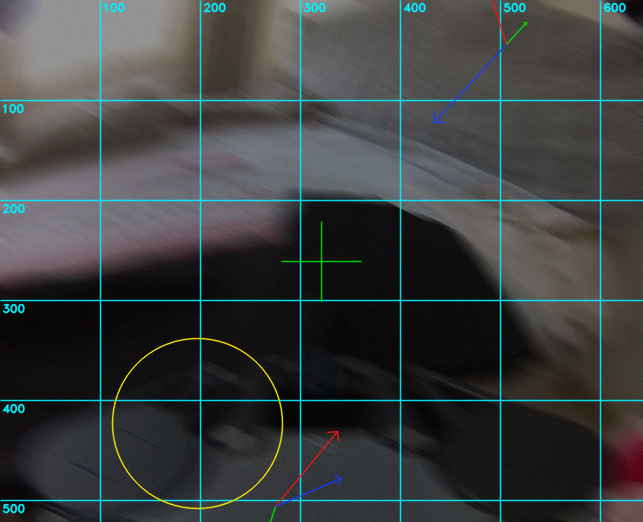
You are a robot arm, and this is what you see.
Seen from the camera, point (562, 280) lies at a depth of 32.5 cm.
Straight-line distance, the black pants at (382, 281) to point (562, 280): 29.1 cm.
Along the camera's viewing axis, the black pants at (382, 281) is 26.7 cm out.
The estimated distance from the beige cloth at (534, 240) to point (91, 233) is 65.7 cm.
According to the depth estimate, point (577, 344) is 24.2 cm from the camera.
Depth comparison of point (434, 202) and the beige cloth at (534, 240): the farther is point (434, 202).
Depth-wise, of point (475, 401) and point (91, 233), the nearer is point (475, 401).
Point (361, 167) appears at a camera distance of 64.4 cm.
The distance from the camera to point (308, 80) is 114.9 cm.
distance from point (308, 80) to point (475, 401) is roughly 143.3 cm
